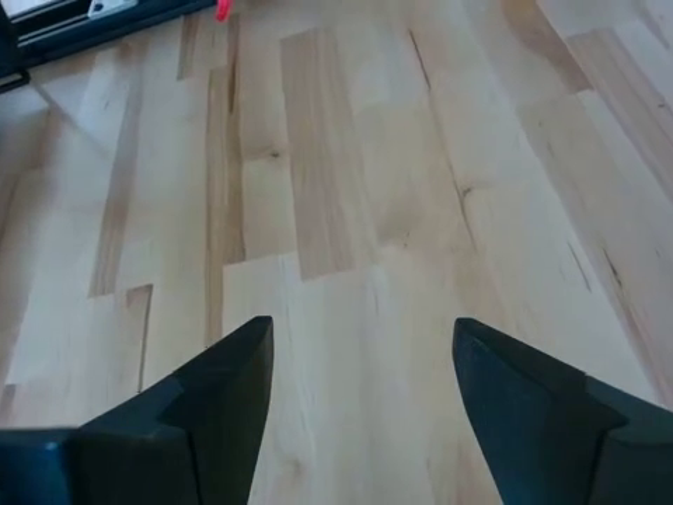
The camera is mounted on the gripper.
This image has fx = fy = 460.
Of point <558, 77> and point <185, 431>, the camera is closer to point <185, 431>.
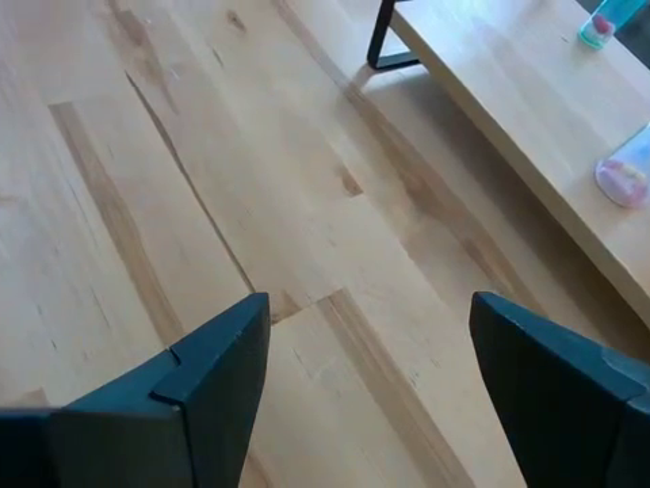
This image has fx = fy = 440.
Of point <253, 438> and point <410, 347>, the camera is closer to point <253, 438>.
